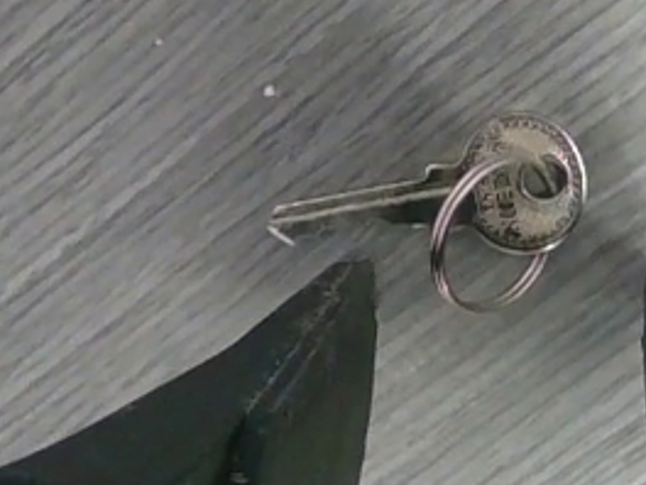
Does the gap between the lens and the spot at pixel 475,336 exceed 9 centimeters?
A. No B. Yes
B
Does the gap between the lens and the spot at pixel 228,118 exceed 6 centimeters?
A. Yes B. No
A
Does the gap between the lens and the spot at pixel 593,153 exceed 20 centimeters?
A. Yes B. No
B
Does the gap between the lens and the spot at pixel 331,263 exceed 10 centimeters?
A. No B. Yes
B
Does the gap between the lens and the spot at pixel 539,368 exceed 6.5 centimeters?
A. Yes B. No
A
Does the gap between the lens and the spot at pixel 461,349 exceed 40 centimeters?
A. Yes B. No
B
